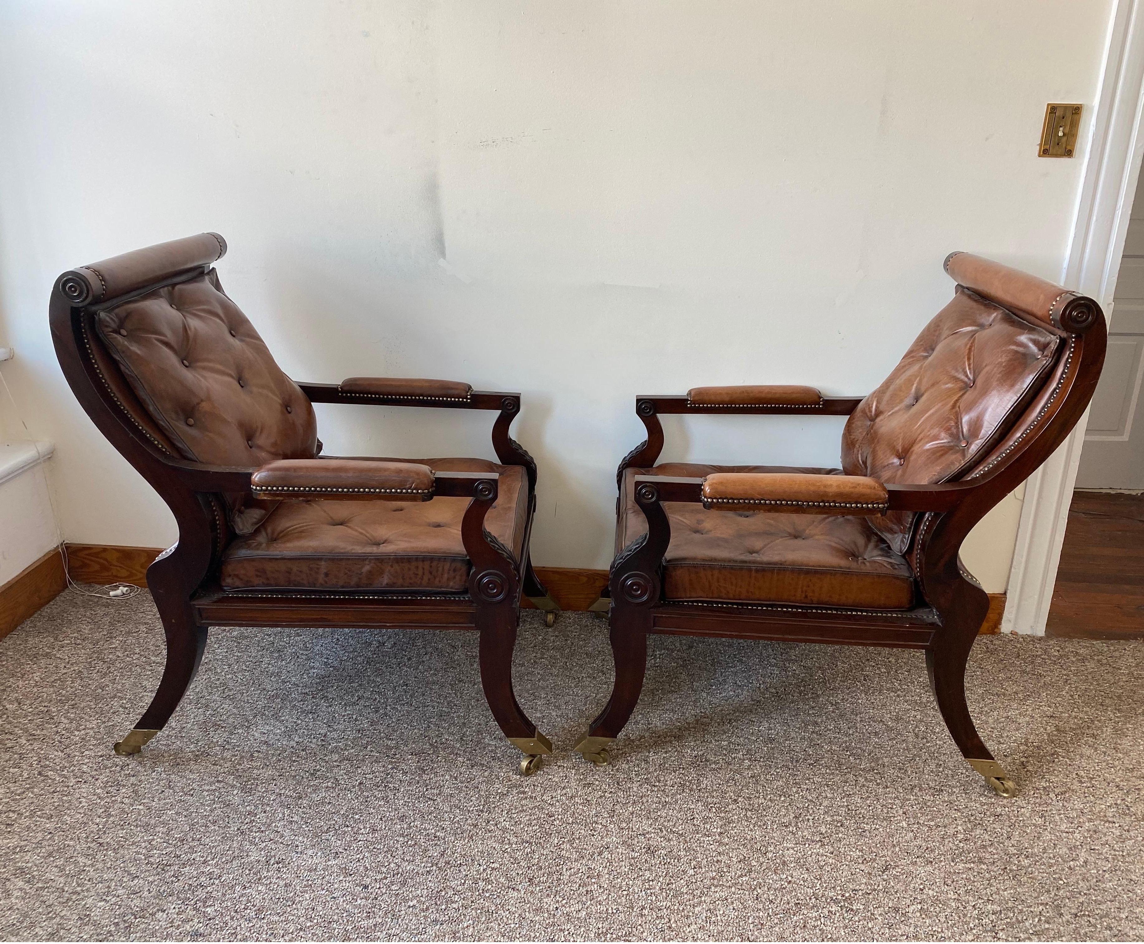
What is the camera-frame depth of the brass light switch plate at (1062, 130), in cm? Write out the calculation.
Edges: (1065, 104), (1055, 157)
Actual size parallel to the image plane ≈ 12.3 cm
Size in the image = √((1065 - 1055)² + (157 - 104)²) = 54 px
Focal length ≈ 850 px
Depth = focal length · actual size / size in the image = 850 · 12.3 / 54 = 193.6 cm
